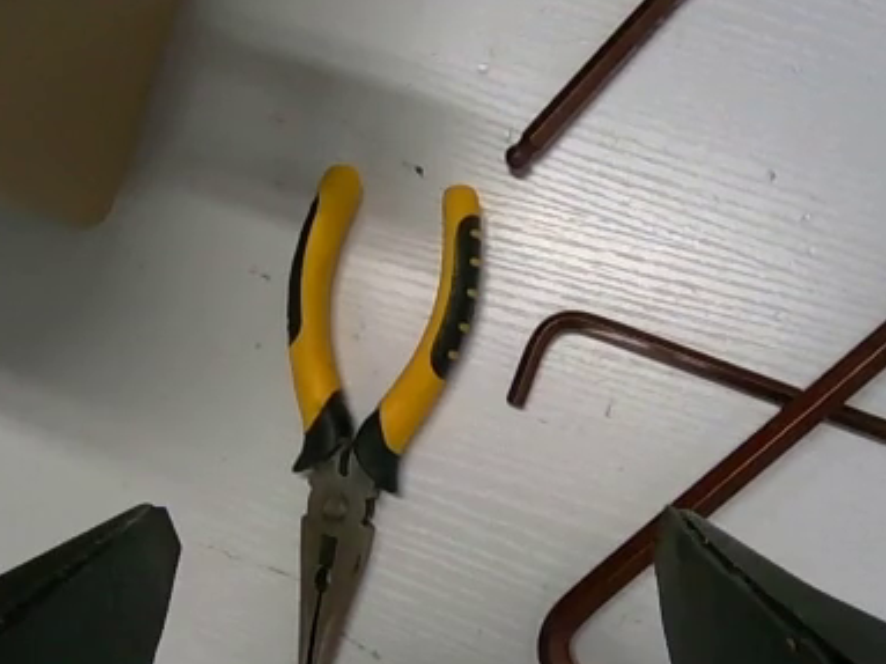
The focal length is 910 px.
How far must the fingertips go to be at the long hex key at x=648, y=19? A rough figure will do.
20 cm

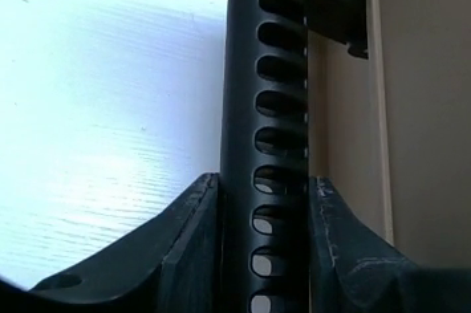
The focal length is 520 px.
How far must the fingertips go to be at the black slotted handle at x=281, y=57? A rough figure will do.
4 cm

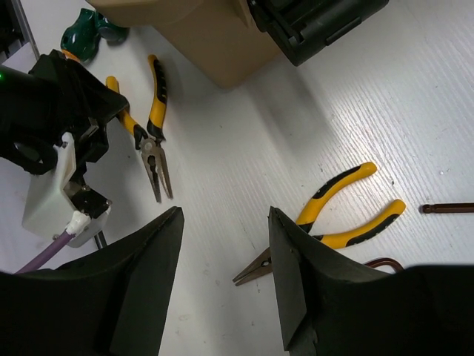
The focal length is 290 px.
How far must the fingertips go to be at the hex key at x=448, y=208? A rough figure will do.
20 cm

